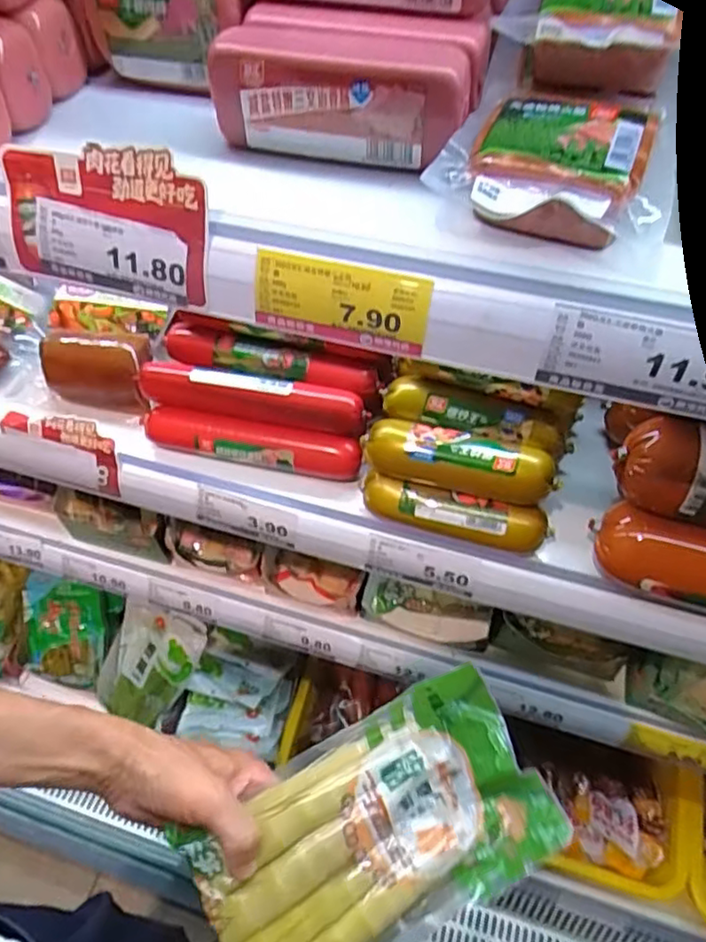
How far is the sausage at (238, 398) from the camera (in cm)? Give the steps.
Edge pixels: (140, 380), (367, 417)
Actual span: about 18.6 cm
Span in the image = sqrt((367 - 140)^2 + (417 - 380)^2) = 230 px
Focal length: about 650 px
Depth = focal length * actual span / span in the image = 650 * 18.6 / 230 = 52.6 cm
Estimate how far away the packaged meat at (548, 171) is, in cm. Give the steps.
Edge pixels: (424, 171), (675, 189)
Actual span: about 12.1 cm
Span in the image = sqrt((675 - 424)^2 + (189 - 171)^2) = 252 px
Depth = focal length * actual span / span in the image = 650 * 12.1 / 252 = 31.2 cm
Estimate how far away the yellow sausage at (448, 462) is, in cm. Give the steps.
Edge pixels: (365, 441), (556, 483)
Actual span: about 14.3 cm
Span in the image = sqrt((556 - 365)^2 + (483 - 441)^2) = 196 px
Depth = focal length * actual span / span in the image = 650 * 14.3 / 196 = 47.4 cm
